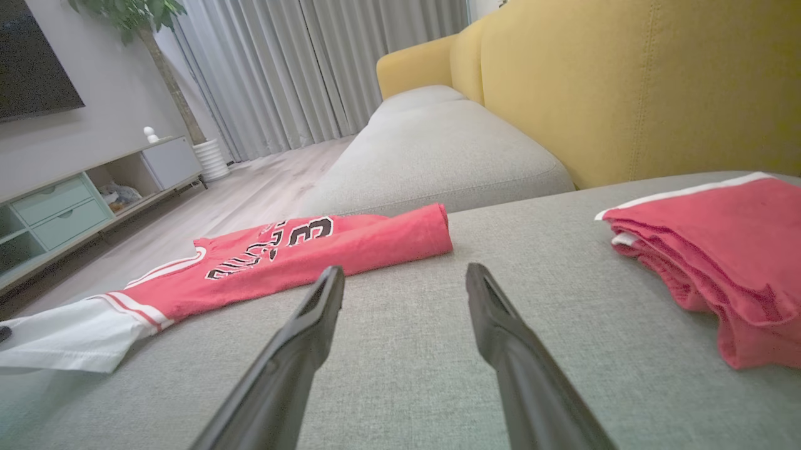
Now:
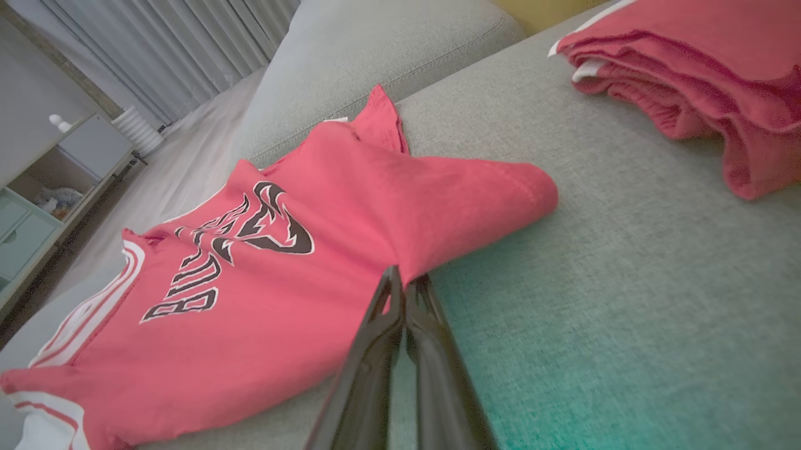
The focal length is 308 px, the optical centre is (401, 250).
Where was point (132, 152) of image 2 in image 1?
[199, 175]
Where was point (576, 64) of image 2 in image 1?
[615, 231]
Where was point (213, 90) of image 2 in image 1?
[286, 145]
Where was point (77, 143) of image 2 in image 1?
[158, 154]
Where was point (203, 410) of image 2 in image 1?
hidden
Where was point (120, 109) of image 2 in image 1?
[204, 138]
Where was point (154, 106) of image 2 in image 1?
[232, 144]
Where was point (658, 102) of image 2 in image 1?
[675, 278]
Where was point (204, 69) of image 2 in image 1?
[286, 128]
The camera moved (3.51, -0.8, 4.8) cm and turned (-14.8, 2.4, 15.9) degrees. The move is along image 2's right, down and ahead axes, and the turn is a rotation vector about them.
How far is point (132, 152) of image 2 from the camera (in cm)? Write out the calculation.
Same point in image 1: (199, 175)
Lens distortion: small
Corrected for the turn = (199, 175) rotated by (14.8, -2.4, -15.9) degrees = (137, 150)
Parallax in x = 137 - 132 = 5 px, too small to triangulate
Estimated depth ~ 243.3 cm
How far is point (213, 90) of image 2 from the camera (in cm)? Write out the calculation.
Same point in image 1: (286, 145)
Lens distortion: small
Corrected for the turn = (286, 145) rotated by (14.8, -2.4, -15.9) degrees = (216, 88)
Parallax in x = 216 - 213 = 3 px, too small to triangulate
Estimated depth ~ 312.3 cm
